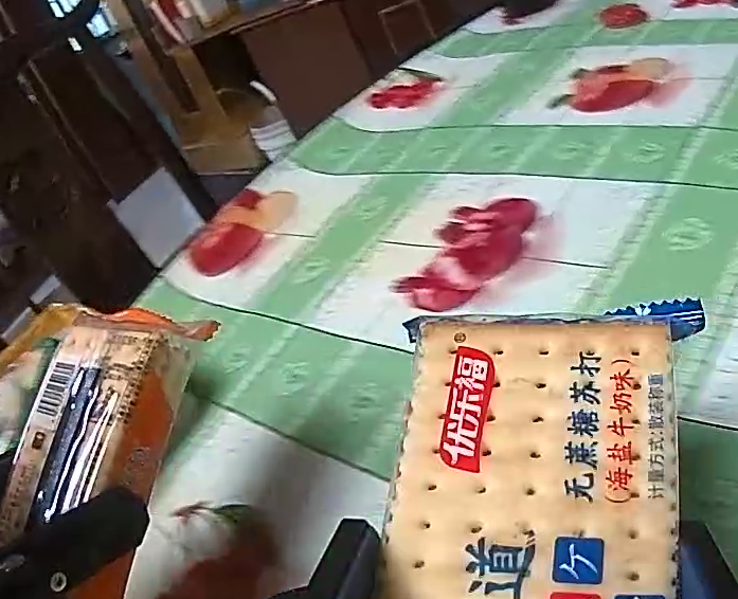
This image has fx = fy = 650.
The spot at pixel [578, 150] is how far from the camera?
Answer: 352 mm
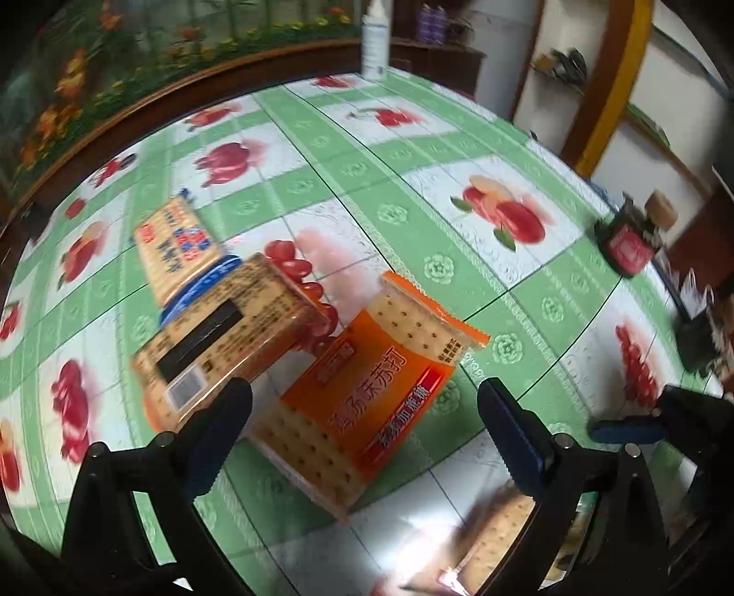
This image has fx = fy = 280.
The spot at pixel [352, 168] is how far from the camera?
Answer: 233 mm
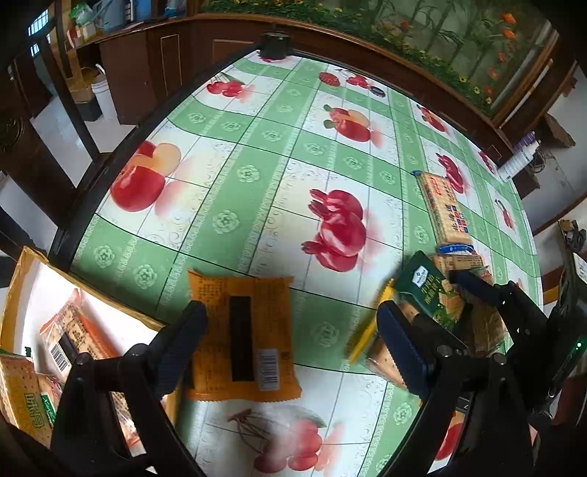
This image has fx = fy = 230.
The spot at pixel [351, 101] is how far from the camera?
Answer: 321 mm
